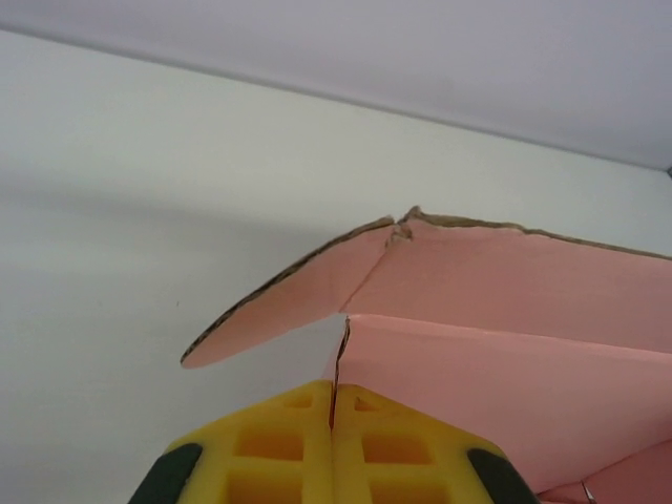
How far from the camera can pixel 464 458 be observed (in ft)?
0.20

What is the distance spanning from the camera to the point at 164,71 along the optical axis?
0.38 meters

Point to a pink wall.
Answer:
(504,389)

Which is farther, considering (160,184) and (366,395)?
(160,184)

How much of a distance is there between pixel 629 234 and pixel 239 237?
0.44 metres

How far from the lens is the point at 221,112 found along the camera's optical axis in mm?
373

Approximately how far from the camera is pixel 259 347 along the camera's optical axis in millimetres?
248

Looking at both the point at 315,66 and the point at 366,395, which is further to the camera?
the point at 315,66

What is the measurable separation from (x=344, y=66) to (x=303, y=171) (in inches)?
6.33

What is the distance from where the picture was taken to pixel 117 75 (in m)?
0.36

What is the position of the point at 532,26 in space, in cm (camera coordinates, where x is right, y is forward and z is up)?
(21.0, 42.9, 23.7)

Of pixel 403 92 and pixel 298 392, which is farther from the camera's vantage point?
pixel 403 92

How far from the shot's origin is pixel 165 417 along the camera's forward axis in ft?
0.68

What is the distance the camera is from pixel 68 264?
0.794 ft

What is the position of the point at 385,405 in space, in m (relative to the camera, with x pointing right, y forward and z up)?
(0.010, 0.079, -0.030)

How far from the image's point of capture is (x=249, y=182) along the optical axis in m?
0.33

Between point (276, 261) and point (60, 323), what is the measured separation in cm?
13.2

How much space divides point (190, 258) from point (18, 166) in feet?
0.43
